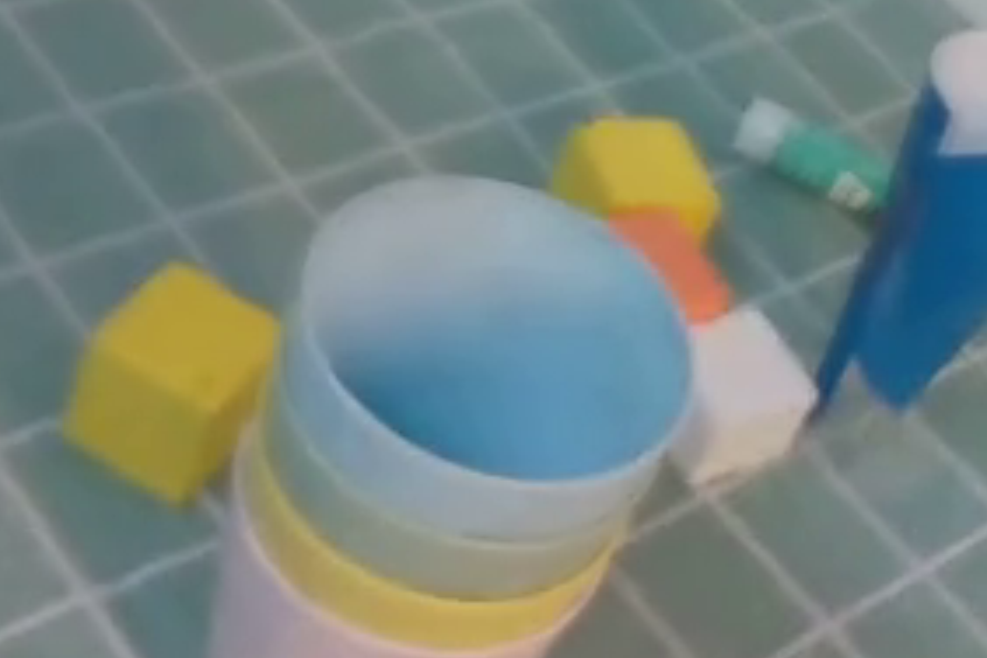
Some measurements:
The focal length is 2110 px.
[request] I want to know how far the light blue cup near (x=491, y=351) is from the green-and-white tube near (x=817, y=159).
[reply] approx. 22.9 cm
[request] Would the light blue cup near (x=491, y=351) make it through a 10 cm-wide passage?
[reply] yes
[request] Which sits in front relative to the camera, the green-and-white tube or the light blue cup near (x=491, y=351)?
[reply] the light blue cup
